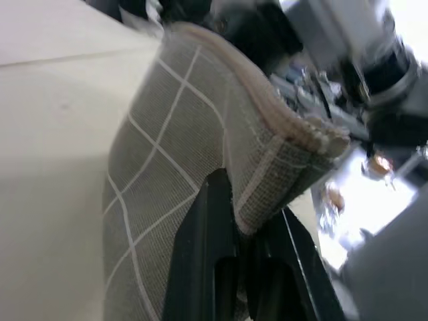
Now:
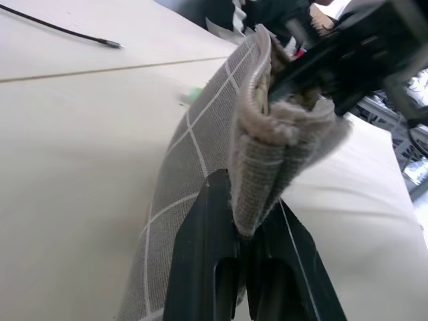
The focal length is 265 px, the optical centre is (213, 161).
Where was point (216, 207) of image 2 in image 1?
on the gripper
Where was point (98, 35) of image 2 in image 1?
out of view
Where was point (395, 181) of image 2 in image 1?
hidden
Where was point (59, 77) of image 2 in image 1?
out of view
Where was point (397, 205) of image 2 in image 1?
hidden
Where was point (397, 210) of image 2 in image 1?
hidden
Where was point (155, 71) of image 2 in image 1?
[43, 70]
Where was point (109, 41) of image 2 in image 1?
out of view
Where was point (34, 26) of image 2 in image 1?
out of view
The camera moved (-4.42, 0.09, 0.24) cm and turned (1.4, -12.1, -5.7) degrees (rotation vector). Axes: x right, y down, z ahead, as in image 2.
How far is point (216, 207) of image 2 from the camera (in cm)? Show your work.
In image 1: it moves with the camera, so can't triangulate
Depth by eye ≈ 6.5 cm
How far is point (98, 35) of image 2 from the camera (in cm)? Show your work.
In image 1: out of view, so can't triangulate
Depth by eye ≈ 34.7 cm
